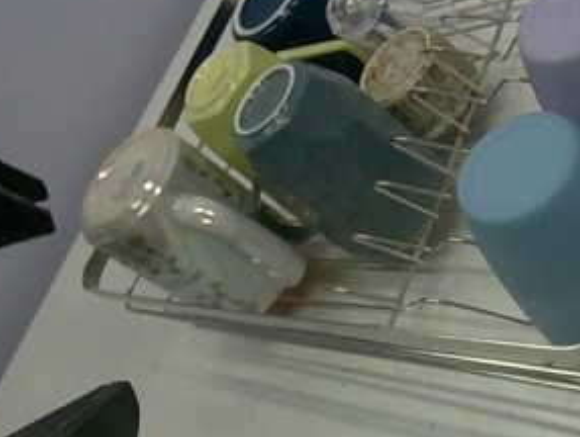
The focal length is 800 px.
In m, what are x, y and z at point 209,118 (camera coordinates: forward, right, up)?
(0.493, -0.048, 0.060)

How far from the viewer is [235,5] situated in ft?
2.067

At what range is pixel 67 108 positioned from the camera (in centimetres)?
91.8

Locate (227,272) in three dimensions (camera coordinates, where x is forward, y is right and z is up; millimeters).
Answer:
(489, -37, -33)

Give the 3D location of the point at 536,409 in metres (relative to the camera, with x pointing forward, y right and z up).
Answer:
(0.382, 0.123, -0.095)

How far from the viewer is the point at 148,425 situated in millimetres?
612

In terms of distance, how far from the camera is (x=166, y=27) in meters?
0.991

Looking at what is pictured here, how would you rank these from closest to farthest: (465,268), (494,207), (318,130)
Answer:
(494,207) → (318,130) → (465,268)

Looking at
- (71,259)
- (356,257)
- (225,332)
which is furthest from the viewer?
(71,259)

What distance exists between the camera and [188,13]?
100.9 centimetres

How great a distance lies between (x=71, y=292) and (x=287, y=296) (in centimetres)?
34.6

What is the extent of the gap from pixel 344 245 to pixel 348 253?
40 mm

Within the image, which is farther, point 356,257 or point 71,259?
point 71,259

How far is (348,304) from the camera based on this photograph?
1.689 ft

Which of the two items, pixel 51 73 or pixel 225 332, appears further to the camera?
pixel 51 73

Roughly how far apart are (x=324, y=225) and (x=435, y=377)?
0.109 metres

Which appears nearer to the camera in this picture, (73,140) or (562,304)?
(562,304)

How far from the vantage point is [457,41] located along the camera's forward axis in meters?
0.573

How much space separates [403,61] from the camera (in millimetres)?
489

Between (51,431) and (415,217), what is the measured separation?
0.363 metres

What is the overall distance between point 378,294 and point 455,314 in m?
0.066

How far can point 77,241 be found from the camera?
2.885ft

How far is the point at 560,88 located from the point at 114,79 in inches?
28.35
